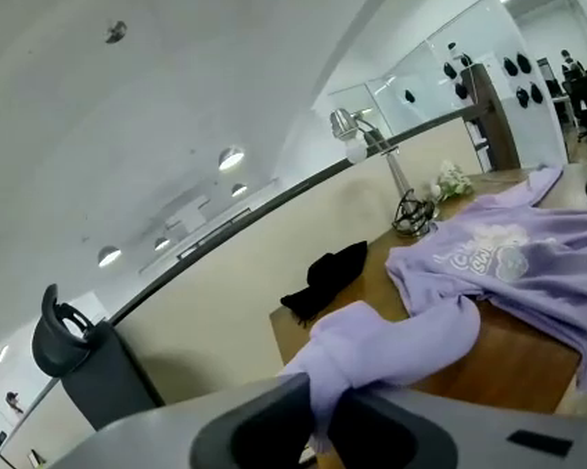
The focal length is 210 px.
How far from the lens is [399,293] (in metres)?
0.360

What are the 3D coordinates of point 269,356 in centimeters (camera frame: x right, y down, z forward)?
(-8.5, 38.8, 59.7)

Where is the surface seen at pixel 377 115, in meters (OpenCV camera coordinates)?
(1.517, -2.307, 3.618)

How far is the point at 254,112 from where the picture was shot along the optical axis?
3651 mm

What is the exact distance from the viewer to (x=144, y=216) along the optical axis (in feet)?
14.075

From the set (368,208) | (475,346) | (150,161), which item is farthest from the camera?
(150,161)

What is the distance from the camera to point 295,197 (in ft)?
2.063

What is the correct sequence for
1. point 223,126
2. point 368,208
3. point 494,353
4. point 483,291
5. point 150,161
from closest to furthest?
point 494,353
point 483,291
point 368,208
point 150,161
point 223,126

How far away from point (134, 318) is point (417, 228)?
87.2cm

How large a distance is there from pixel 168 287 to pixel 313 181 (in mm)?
534

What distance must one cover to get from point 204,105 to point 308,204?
139.48 inches

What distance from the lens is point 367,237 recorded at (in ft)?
2.202

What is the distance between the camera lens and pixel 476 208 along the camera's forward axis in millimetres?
422

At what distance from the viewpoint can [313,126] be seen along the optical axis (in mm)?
3625

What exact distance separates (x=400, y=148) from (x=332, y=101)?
3.417 meters

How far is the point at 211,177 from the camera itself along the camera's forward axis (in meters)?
4.732

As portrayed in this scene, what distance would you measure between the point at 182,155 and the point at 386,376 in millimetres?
4647

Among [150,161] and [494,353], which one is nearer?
[494,353]

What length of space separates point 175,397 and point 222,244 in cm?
55.7

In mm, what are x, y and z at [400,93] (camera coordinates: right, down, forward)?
(1946, -2782, 3425)

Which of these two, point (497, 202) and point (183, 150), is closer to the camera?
point (497, 202)

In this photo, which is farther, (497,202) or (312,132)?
(312,132)

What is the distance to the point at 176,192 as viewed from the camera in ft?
14.880
